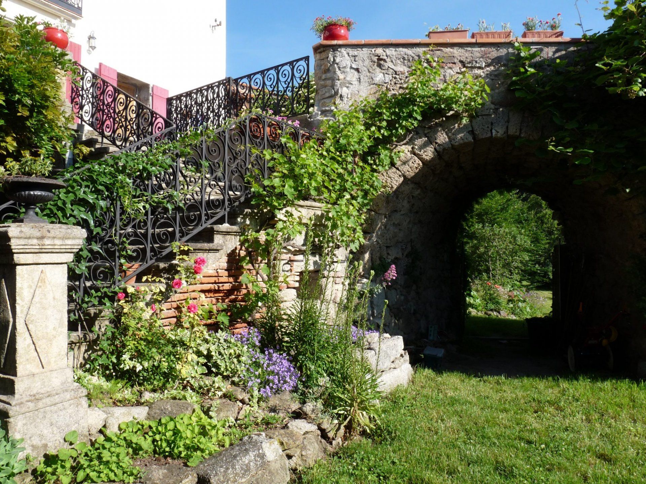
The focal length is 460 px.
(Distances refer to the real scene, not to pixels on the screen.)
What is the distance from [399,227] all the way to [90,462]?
4885mm

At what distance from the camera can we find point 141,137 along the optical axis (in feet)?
23.0

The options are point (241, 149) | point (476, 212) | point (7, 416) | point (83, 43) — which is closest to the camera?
point (7, 416)

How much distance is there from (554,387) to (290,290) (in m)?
2.99

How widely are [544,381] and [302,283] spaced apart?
302 centimetres

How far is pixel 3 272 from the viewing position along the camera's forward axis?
2.40 m

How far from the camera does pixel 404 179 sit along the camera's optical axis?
597 centimetres

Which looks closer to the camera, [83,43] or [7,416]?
[7,416]

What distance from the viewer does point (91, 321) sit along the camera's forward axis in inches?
128

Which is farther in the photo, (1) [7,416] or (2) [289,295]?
(2) [289,295]

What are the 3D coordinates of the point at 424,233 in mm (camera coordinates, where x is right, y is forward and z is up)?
(1630, 7391, 143)

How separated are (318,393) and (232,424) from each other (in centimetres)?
83

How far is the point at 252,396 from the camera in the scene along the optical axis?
11.2 ft

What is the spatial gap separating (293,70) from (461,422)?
5.11m

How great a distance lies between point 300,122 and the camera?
6.52m

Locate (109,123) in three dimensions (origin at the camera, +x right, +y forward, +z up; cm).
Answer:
(-342, 739, 190)

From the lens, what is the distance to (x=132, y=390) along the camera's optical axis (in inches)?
123

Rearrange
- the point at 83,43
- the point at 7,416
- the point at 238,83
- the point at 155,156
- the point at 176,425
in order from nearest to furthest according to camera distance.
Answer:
the point at 7,416 → the point at 176,425 → the point at 155,156 → the point at 238,83 → the point at 83,43

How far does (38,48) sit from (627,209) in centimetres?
685

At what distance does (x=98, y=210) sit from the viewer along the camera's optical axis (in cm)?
330

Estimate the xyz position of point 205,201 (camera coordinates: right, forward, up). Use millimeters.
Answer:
(-1091, 4270, 372)

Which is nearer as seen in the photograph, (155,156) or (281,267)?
(155,156)

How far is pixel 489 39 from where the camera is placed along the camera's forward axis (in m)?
5.91
